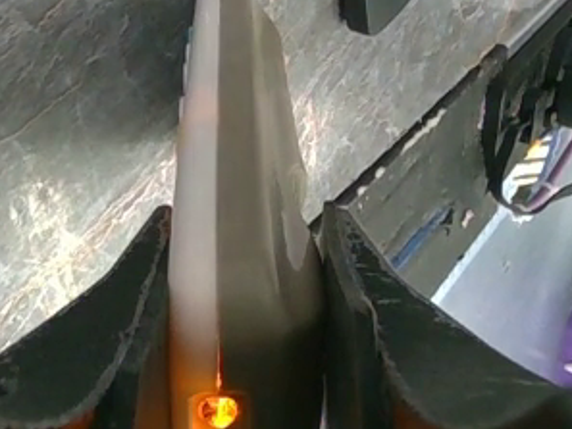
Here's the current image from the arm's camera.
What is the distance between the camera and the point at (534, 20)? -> The point at (534, 20) sits about 0.469 m away.
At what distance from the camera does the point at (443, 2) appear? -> Looks like 0.349 m.
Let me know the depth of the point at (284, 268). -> About 0.110 m from the camera.
